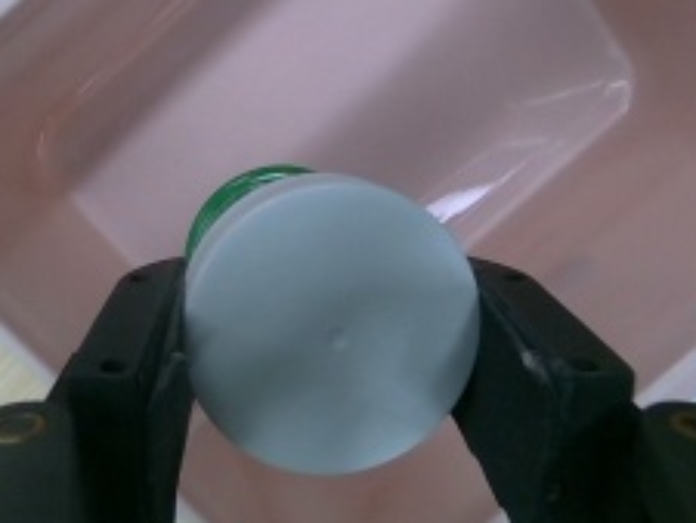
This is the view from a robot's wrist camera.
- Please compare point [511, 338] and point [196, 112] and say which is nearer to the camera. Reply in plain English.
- Pretty sure it's point [511, 338].
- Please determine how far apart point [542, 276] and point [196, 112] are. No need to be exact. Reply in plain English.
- Roughly 14 cm in a straight line.
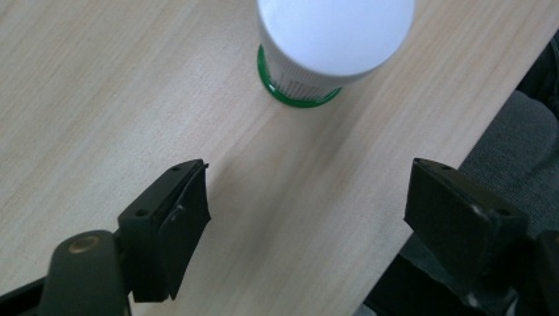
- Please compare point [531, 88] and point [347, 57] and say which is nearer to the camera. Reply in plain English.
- Pretty sure it's point [347, 57].
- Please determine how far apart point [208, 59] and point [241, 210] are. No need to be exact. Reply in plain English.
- Roughly 7 cm in a straight line.
